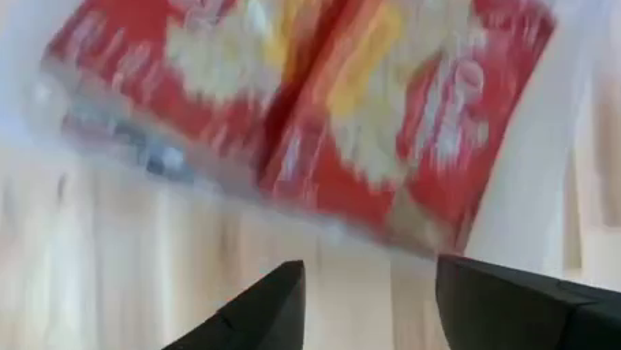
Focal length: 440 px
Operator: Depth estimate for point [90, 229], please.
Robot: approximately 0.251 m
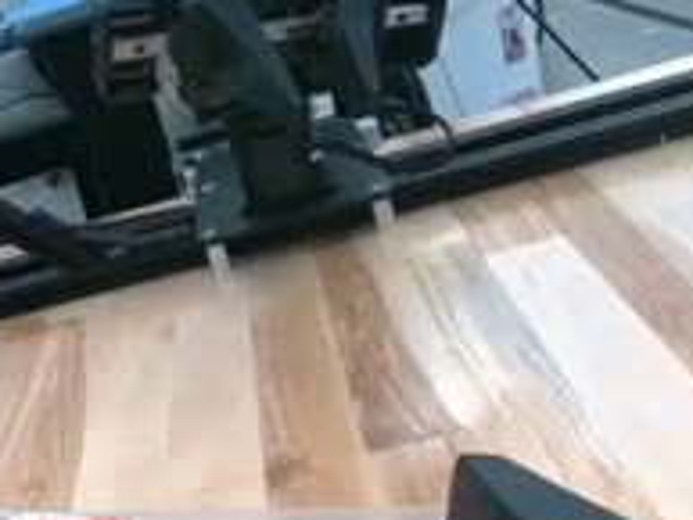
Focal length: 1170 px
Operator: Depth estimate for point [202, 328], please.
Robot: approximately 0.665 m
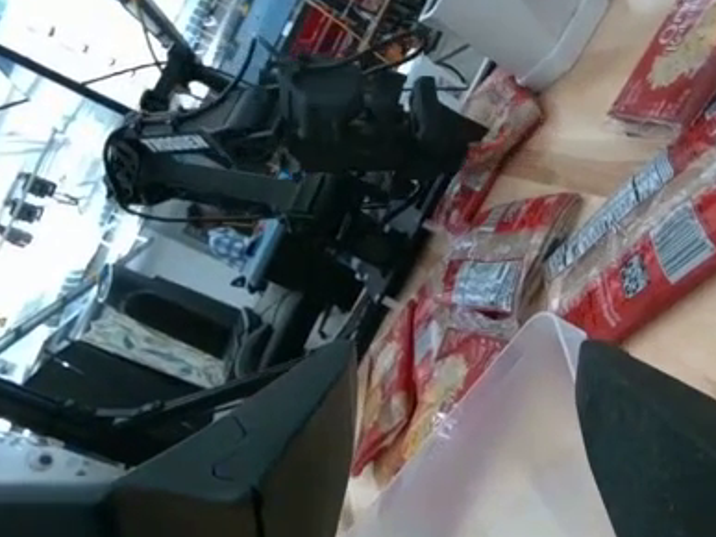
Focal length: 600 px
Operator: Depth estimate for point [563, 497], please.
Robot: approximately 0.309 m
